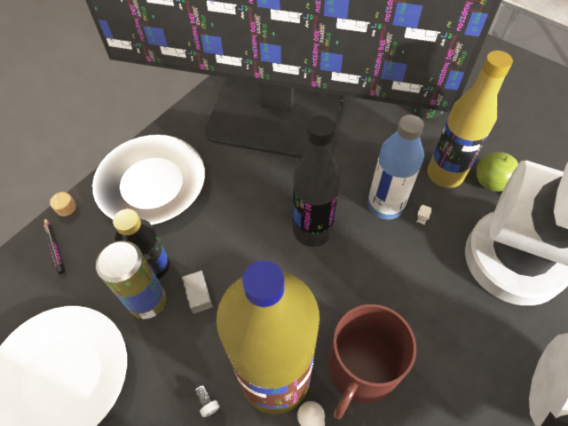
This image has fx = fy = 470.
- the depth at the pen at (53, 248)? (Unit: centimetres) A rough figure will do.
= 69
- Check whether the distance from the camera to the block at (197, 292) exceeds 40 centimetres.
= Yes
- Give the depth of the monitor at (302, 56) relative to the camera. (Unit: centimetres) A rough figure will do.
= 70
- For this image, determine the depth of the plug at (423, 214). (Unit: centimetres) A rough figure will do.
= 71
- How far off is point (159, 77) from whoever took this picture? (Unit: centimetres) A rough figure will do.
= 223
